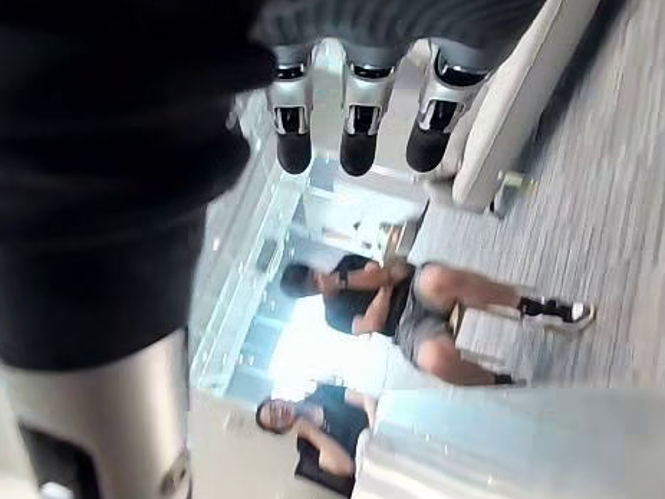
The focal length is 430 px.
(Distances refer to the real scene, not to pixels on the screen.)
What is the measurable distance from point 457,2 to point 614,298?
1174 mm

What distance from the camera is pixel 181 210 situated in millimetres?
61

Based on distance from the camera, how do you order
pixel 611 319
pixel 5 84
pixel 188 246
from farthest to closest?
pixel 611 319 → pixel 188 246 → pixel 5 84

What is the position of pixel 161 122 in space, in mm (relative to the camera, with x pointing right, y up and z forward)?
(-22, 17, 55)

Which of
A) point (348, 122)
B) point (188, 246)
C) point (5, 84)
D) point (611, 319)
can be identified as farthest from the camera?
point (611, 319)

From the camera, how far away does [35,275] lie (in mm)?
56

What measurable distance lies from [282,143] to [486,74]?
7.9 cm

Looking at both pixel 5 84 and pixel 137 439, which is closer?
pixel 5 84

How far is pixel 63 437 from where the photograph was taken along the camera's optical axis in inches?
2.67

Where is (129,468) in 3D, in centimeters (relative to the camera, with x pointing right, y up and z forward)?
(-3.6, -3.9, 7.4)

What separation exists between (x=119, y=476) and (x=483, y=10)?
0.109m

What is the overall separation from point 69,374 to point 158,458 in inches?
0.97

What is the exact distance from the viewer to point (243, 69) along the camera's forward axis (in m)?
0.059

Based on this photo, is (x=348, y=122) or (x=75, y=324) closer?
(x=75, y=324)

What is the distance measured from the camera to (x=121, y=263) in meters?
0.060

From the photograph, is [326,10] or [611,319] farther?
[611,319]

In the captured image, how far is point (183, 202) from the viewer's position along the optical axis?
61mm

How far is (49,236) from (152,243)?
1.3cm

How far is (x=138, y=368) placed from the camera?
0.228ft

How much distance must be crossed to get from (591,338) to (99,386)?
1233 millimetres

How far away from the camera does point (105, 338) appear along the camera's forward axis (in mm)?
64

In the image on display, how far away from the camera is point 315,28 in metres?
0.086

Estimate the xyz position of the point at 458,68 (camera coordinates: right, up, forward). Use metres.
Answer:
(0.035, 0.050, 0.123)
